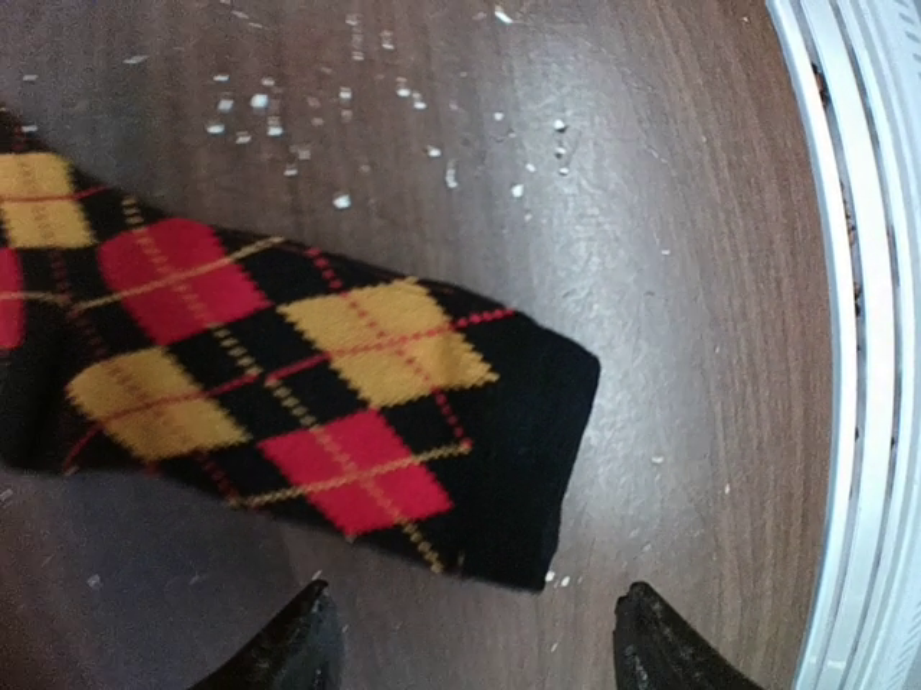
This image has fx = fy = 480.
### Tell me the gap between the fingertips and the argyle sock @ <314, 387>. Measure in millimeters. Tell me briefly.
Roughly 71 mm.

